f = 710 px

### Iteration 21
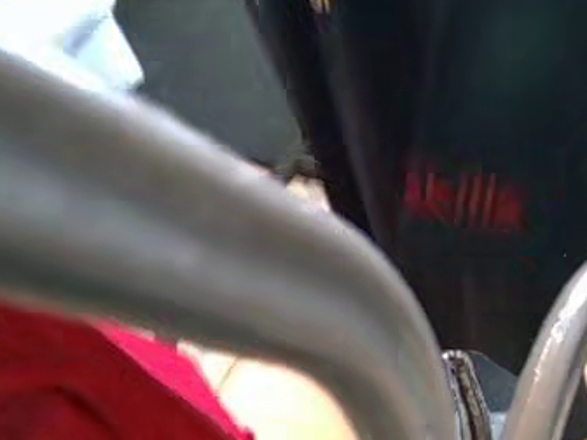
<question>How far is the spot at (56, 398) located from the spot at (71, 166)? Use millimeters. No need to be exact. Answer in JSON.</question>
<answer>{"result_mm": 492}</answer>

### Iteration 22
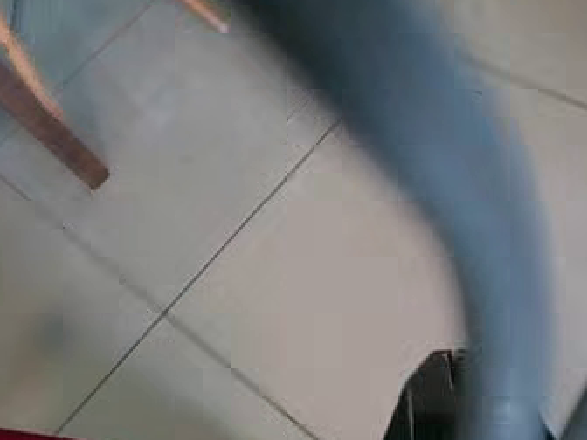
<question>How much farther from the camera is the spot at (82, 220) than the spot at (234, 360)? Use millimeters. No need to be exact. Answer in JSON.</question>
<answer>{"result_mm": 270}</answer>
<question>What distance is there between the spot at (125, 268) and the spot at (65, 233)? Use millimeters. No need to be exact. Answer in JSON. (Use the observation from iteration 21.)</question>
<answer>{"result_mm": 5}</answer>
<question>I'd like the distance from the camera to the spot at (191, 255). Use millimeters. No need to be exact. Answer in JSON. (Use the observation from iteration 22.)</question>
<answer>{"result_mm": 1025}</answer>
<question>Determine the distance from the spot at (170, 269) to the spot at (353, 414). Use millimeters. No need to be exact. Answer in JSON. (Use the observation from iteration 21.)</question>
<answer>{"result_mm": 20}</answer>
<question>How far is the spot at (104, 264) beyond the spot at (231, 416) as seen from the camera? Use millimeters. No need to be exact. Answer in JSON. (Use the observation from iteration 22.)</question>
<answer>{"result_mm": 240}</answer>
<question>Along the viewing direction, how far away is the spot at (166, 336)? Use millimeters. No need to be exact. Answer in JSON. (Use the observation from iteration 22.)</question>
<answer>{"result_mm": 1001}</answer>
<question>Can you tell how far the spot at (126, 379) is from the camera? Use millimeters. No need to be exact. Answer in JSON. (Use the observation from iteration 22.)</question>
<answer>{"result_mm": 1002}</answer>
